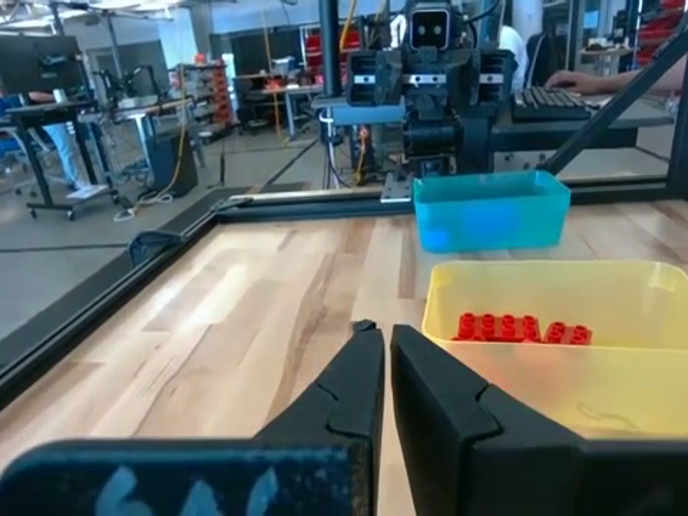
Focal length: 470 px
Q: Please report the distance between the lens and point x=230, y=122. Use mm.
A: 4625 mm.
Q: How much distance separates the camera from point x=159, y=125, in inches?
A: 152 in.
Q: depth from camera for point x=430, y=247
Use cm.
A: 71 cm.
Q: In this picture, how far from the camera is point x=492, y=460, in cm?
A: 5 cm.
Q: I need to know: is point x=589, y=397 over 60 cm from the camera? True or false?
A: False.
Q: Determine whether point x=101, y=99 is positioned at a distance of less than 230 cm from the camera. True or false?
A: False.
